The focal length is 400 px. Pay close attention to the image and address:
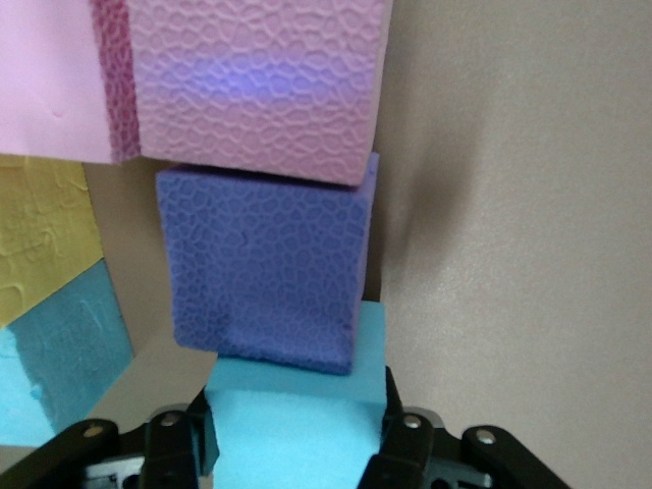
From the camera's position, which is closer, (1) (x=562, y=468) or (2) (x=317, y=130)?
(2) (x=317, y=130)

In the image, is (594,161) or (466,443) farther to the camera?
(594,161)

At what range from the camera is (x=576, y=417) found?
18.4 cm

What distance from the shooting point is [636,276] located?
0.505 ft

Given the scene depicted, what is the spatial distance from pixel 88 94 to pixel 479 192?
0.131 meters

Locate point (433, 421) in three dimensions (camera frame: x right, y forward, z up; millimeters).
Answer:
(34, 127, -56)

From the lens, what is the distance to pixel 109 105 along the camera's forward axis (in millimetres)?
100

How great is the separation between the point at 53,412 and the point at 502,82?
0.215 metres

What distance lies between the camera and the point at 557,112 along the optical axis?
0.448 feet

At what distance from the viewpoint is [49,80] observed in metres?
0.098

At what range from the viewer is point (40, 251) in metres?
0.153

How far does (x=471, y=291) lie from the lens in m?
0.168

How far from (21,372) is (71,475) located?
80mm

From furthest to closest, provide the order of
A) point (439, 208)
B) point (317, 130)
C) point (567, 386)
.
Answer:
point (567, 386), point (439, 208), point (317, 130)

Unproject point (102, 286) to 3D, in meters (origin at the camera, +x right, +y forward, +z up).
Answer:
(-0.111, 0.192, -0.019)

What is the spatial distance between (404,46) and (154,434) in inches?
5.70

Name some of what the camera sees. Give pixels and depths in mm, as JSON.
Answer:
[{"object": "purple block", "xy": [270, 271], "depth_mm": 113}, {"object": "pink block", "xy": [260, 86], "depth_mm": 92}]

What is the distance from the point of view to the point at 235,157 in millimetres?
100
